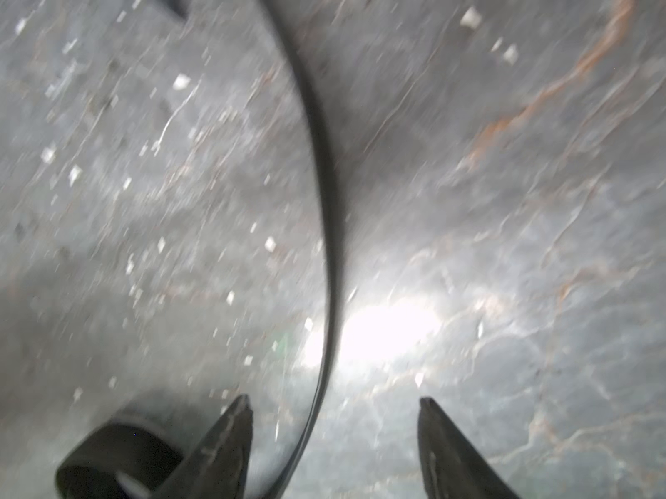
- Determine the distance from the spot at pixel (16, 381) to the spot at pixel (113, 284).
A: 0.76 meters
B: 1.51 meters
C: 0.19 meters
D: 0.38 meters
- C
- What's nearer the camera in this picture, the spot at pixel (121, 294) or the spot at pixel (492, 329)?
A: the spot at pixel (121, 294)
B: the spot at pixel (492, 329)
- B
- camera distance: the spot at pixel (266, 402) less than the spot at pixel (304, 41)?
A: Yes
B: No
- B
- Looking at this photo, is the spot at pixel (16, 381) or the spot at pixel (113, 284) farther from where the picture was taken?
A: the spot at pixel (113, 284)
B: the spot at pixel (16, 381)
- B
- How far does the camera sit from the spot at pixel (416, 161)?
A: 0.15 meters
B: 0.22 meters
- A
